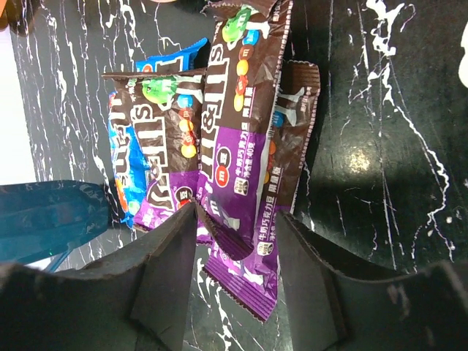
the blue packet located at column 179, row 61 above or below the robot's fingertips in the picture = Above.
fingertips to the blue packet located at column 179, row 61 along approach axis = 9 cm.
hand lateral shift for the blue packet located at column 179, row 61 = Left: 3 cm.
